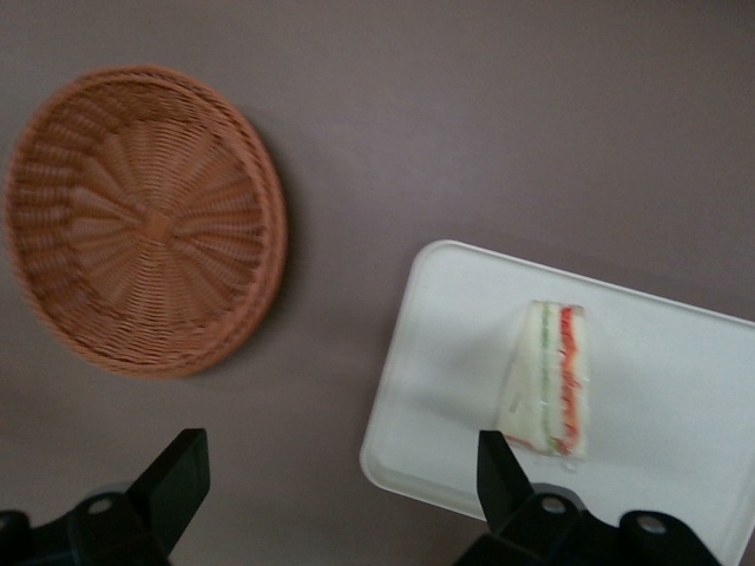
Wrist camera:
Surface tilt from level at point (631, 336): 0°
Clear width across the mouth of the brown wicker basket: 27.2cm
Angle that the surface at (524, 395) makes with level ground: 83°
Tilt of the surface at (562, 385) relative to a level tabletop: 49°
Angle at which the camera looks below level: 80°
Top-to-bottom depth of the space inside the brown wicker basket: 4.4cm
